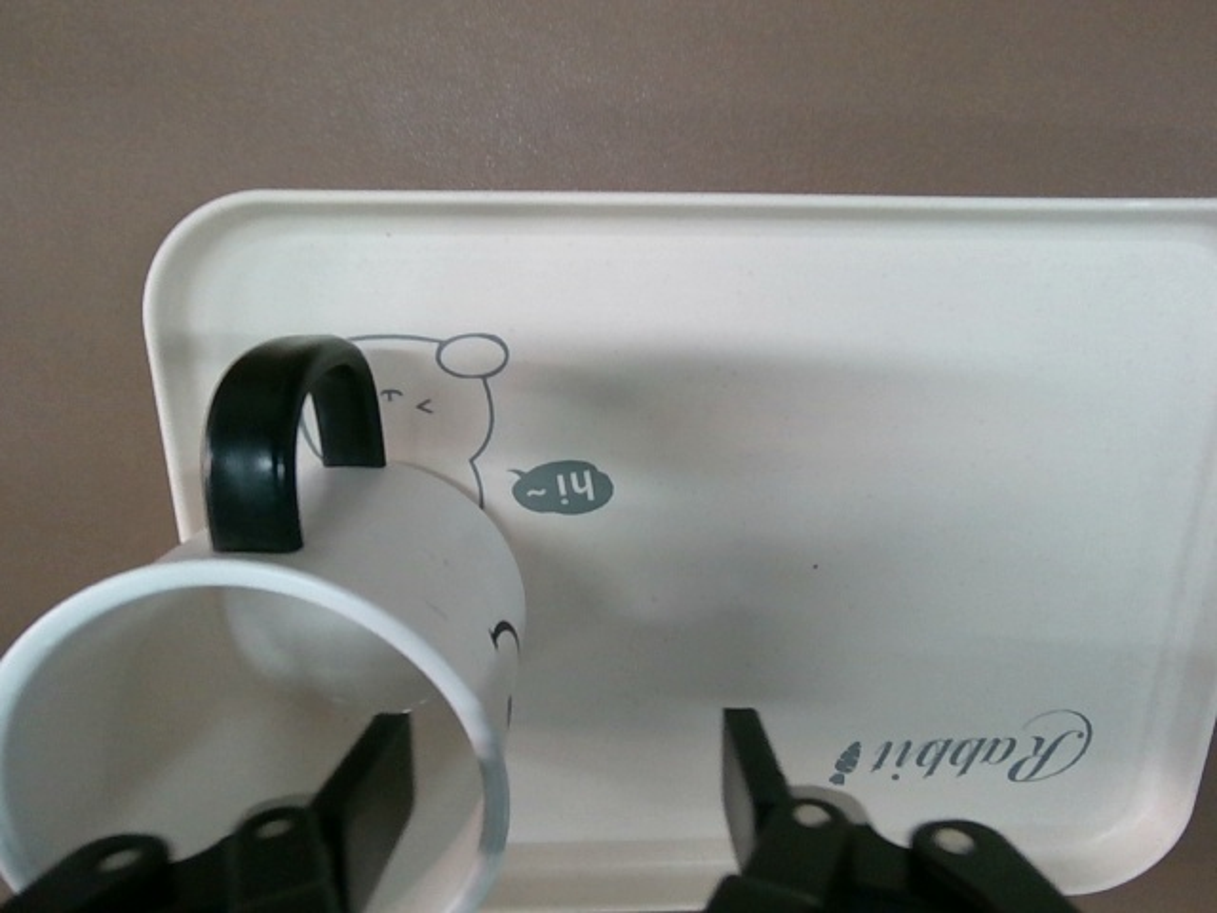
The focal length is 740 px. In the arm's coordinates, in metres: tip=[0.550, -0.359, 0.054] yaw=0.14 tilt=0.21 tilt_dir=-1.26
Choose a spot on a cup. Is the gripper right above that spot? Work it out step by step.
Cup: at (267, 704)
Where the gripper would land: (572, 618)
Gap right in the picture ≈ -0.088 m
Gap up in the picture ≈ -0.019 m
Picture right, in the arm's axes = (cos(yaw), sin(yaw)) = (cos(0.14), sin(0.14)) = (0.990, 0.140)
Picture up, in the arm's axes = (-sin(yaw), cos(yaw)) = (-0.140, 0.990)
Move = gap right × picture right + gap up × picture up = -0.088 × (0.990, 0.140) + (-0.019) × (-0.140, 0.990) = (-0.084, -0.031) m
Target = tip + move = (0.550, -0.359) + (-0.084, -0.031) = (0.466, -0.390) m
Distance to move = √((-0.084)² + (-0.031)²) = 0.090 m
Lined up (within 0.02 m)? 0.090 ≥ 0.02, so no
